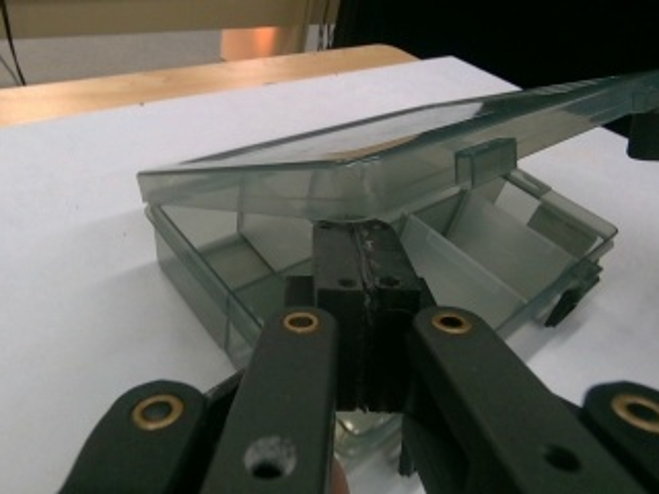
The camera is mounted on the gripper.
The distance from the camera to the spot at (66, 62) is 75 inches.
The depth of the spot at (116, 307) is 7 inches.
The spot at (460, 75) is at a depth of 20 inches.
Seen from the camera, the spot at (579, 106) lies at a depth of 6 inches.
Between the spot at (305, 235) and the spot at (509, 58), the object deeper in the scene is the spot at (509, 58).
